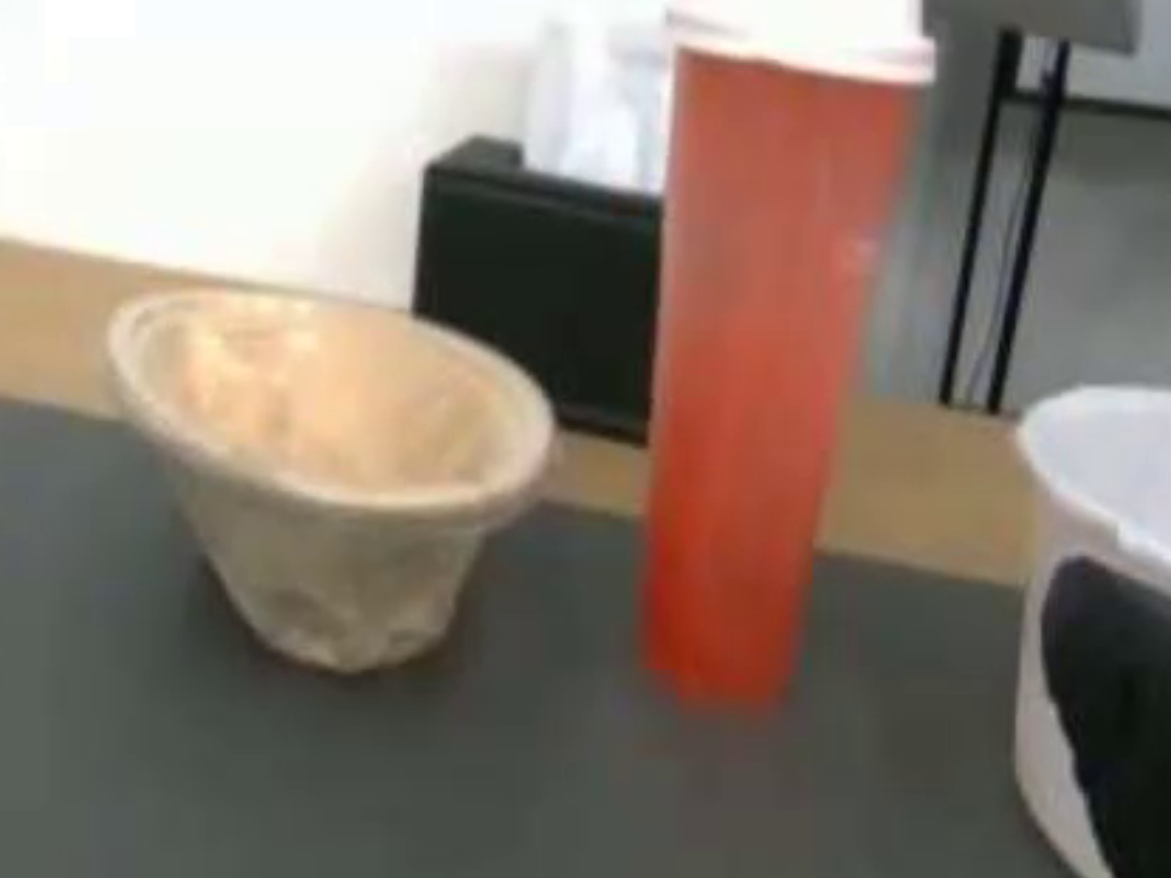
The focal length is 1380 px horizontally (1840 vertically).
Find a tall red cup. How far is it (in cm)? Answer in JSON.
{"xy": [788, 153], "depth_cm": 42.5}
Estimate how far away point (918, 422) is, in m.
0.83
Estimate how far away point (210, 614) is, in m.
0.50
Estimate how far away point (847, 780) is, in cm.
45.6
